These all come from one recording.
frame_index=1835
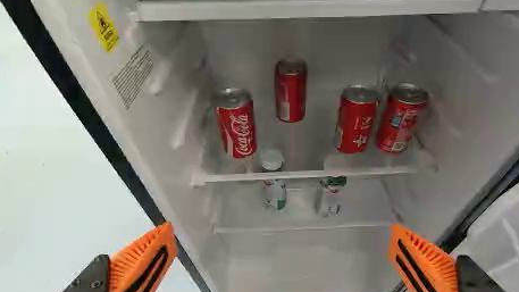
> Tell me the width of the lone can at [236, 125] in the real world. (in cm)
Roughly 5.5cm.
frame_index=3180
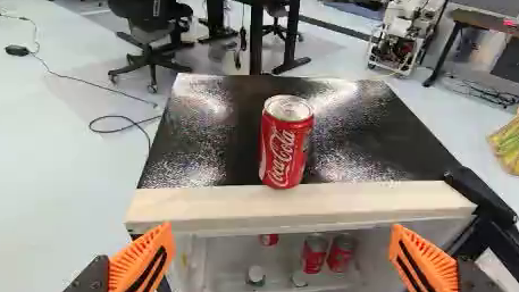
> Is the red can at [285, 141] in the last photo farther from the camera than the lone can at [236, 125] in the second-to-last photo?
No.
